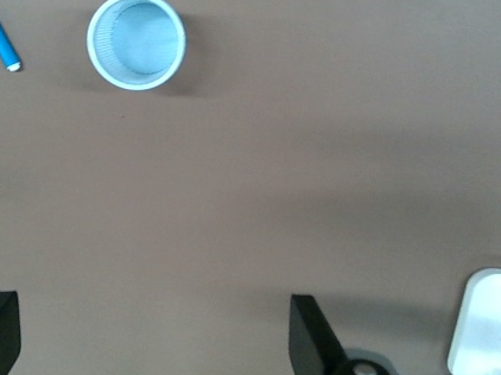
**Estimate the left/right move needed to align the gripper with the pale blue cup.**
4.7cm to the left.

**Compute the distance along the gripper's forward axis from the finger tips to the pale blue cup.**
37.0cm.

